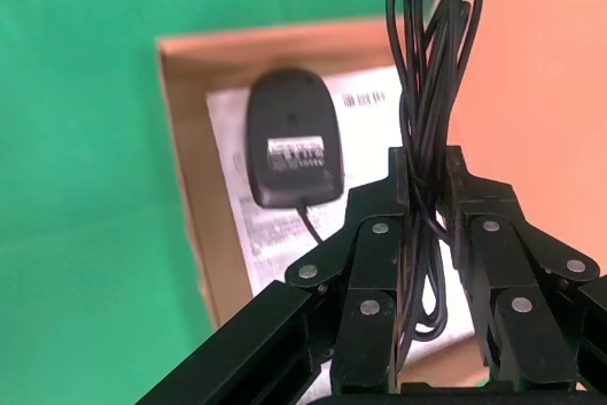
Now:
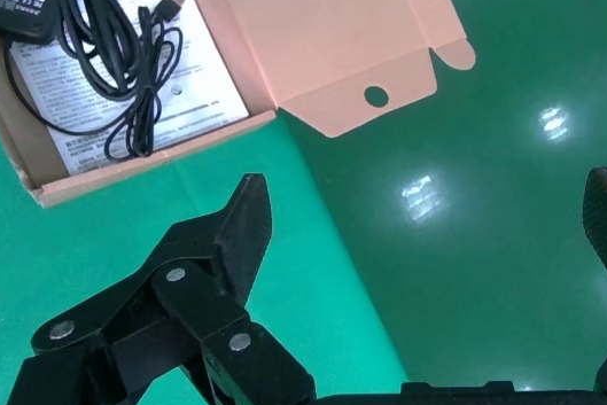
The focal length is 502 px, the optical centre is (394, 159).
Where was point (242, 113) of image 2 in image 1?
[469, 329]
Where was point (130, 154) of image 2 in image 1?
hidden
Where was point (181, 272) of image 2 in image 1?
on the gripper
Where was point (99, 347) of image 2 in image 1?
on the gripper
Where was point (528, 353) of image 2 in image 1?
out of view
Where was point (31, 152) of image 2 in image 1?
hidden
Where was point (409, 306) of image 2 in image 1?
out of view
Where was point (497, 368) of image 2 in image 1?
out of view
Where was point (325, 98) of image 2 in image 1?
hidden
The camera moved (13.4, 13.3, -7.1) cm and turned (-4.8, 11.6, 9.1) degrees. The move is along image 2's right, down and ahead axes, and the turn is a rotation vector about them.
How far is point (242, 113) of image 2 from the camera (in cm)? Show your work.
Match in image 1: (469, 329)
Lens distortion: small
With the camera's turn undone = (469, 329) rotated by (4.8, -11.6, -9.1) degrees = (388, 276)
Shift in y = 276 - 113 = 163 px
Pixels from centre = 276 - 159 = 117 px
Depth = (focal length · move down - pixels from centre · move ahead) / shift = (502 · 13.3 - 117 · (-7.1)) / 163 = (6676.6 - (-830.7)) / 163 = 7507.3 / 163 = 46.1 cm
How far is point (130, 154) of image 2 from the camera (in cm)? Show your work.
Match in image 1: hidden, so can't triangulate
Depth by eye ≈ 39.5 cm
